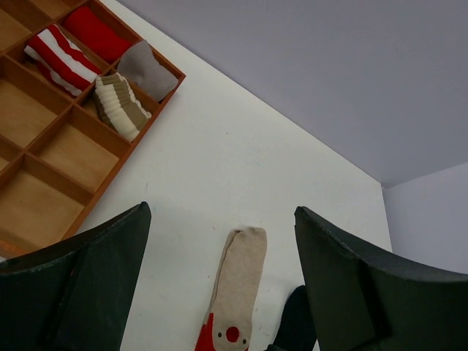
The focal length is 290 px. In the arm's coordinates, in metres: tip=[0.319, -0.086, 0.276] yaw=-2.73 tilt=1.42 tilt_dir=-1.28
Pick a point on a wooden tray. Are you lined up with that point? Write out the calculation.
Wooden tray: at (62, 156)
Going straight down, the gripper lands at: (87, 275)
Gap right in the image: about -0.063 m
Gap up in the image: about 0.136 m
Image right, in the arm's axes = (cos(yaw), sin(yaw)) = (cos(-2.73), sin(-2.73)) = (-0.916, -0.400)
Image up, in the arm's axes = (-sin(yaw), cos(yaw)) = (0.400, -0.916)
Move = gap right * image right + gap up * image up = -0.063 * (-0.916, -0.400) + 0.136 * (0.400, -0.916) = (0.112, -0.099) m
Goal = tip + move = (0.319, -0.086) + (0.112, -0.099) = (0.431, -0.185) m
Length of the move = sqrt(0.112^2 + (-0.099)^2) = 0.149 m
Lined up (within 0.02 m)? 0.149 >= 0.02, so no
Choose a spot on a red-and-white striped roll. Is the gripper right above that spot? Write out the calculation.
Red-and-white striped roll: at (61, 60)
Going straight down, the gripper lands at: (87, 275)
Gap right in the image: about -0.102 m
Gap up in the image: about 0.241 m
Image right, in the arm's axes = (cos(yaw), sin(yaw)) = (cos(-2.73), sin(-2.73)) = (-0.916, -0.400)
Image up, in the arm's axes = (-sin(yaw), cos(yaw)) = (0.400, -0.916)
Move = gap right * image right + gap up * image up = -0.102 * (-0.916, -0.400) + 0.241 * (0.400, -0.916) = (0.190, -0.180) m
Goal = tip + move = (0.319, -0.086) + (0.190, -0.180) = (0.509, -0.266) m
Length of the move = sqrt(0.190^2 + (-0.180)^2) = 0.262 m
Lined up (within 0.02 m)? 0.262 >= 0.02, so no
